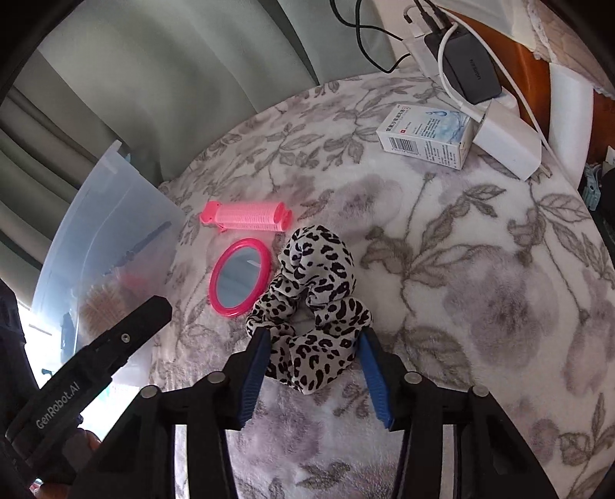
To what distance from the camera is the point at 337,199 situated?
181 mm

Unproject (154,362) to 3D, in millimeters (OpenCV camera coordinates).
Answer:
(-184, 110, 216)

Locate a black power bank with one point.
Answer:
[471, 73]

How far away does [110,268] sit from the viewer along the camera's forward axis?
0.643 feet

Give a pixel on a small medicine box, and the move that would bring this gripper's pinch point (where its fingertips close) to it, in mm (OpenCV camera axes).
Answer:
(425, 134), offset (82, -134, 7)

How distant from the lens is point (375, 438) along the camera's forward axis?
0.098 meters

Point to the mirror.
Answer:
(239,277)

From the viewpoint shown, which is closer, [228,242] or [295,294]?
[295,294]

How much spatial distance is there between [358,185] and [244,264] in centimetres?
11.8

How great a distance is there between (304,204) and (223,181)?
0.174 meters

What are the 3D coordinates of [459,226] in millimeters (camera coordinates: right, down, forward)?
(93, -27, 125)

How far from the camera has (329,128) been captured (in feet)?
0.775

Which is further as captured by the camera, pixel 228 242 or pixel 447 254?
pixel 228 242

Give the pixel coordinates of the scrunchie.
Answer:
[313,307]

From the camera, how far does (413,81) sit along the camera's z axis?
0.216 m

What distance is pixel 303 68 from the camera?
0.258 metres

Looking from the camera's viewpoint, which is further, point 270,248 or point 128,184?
point 128,184

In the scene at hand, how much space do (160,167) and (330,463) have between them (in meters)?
0.592

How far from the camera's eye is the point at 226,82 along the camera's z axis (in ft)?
0.897

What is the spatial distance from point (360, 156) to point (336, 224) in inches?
3.03

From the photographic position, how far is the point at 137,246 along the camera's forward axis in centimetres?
23.5
